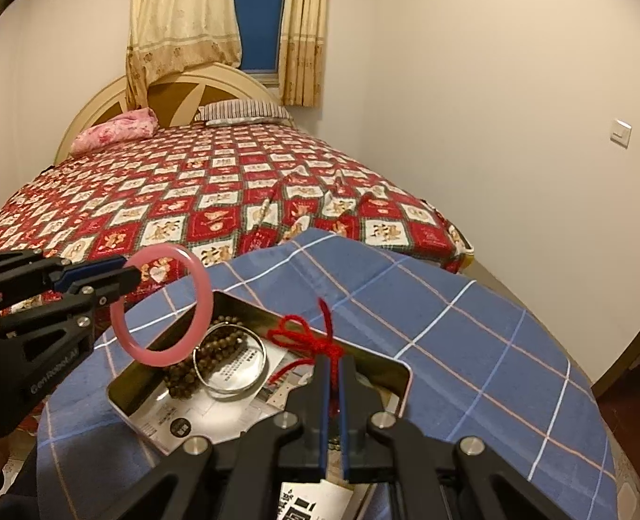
The estimated depth of the blue checked cloth located at <480, 337> from the camera is two hundred ninety-two millimetres.
Looking through the camera, point <385, 70> is about one thousand eight hundred forty-five millimetres away.
In camera coordinates, point <358, 317> has a depth of three hundred fourteen millimetres.
Between the blue checked cloth located at <480, 337> and the tin located at <401, 380>, the distance is one hundred forty-nine millimetres.
The 3D distance between point <385, 70> and point <495, 324> comes to two thousand two hundred nine millimetres.
From where the picture was taken, the tin located at <401, 380> is about two hundred eleven millimetres away.
